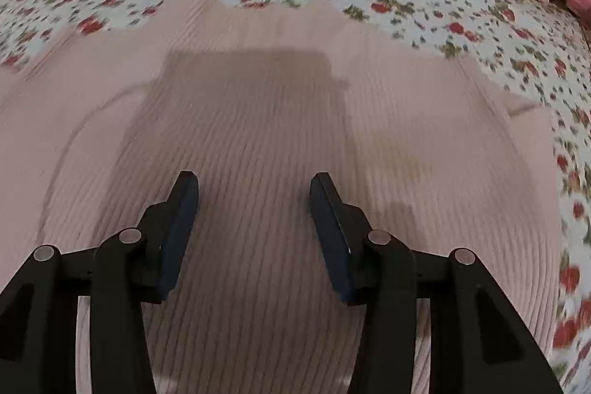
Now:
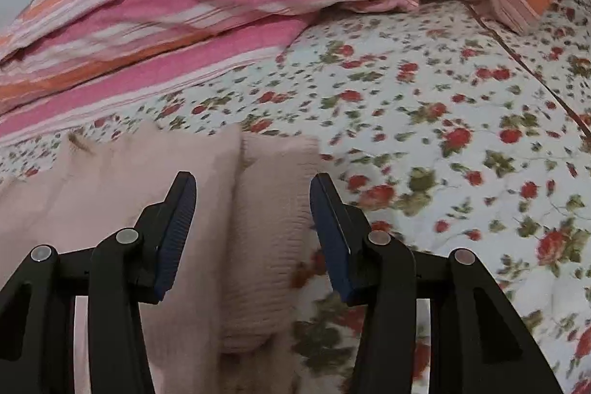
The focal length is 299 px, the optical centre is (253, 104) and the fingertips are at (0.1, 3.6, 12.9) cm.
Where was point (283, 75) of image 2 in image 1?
[461, 10]
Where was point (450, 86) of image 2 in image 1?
[587, 100]
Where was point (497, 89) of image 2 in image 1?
out of view
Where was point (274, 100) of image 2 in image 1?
[467, 36]
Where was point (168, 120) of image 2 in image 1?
[339, 5]
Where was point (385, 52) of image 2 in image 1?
[540, 36]
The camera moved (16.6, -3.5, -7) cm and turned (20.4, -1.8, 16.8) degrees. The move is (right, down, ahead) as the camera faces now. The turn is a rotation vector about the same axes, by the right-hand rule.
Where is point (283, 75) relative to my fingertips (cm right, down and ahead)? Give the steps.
Match in image 1: (461, 10)
Lens distortion: too large to triangulate
Depth: about 33.7 cm
Right of the camera = (x - centre x) * depth / focal length = (283 - 253) * 33.7 / 299 = 3.4 cm
Down from the camera = (y - centre y) * depth / focal length = (75 - 104) * 33.7 / 299 = -3.3 cm
From the fingertips = (right, down, depth) - fingertips = (3.4, -3.3, 33.7) - (0.1, 3.6, 12.9) = (3.3, -6.9, 20.8) cm
Between the fingers? no
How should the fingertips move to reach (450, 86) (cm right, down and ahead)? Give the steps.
Match in image 1: (587, 100)
Lens distortion: too large to triangulate
Depth: about 22.4 cm
Right of the camera: about 17.6 cm
Down from the camera: about -1.6 cm
From the fingertips = (right, down, depth) - fingertips = (17.6, -1.6, 22.4) - (0.1, 3.6, 12.9) = (17.5, -5.2, 9.5) cm
Between the fingers? no
